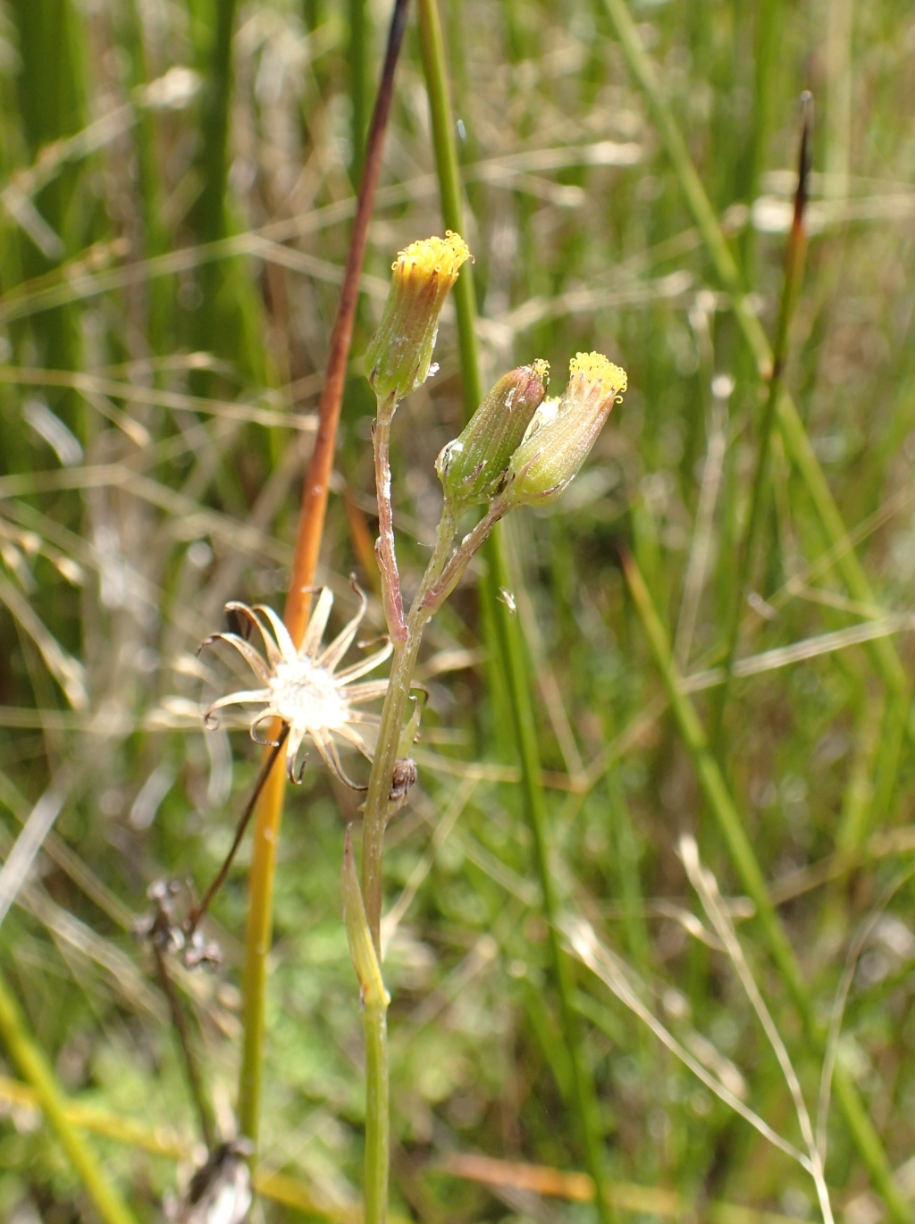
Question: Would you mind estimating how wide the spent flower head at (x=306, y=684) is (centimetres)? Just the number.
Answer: 1.2

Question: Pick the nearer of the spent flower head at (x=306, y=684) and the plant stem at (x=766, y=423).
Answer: spent flower head

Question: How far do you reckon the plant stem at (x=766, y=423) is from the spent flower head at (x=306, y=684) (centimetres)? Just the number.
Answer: 5.2

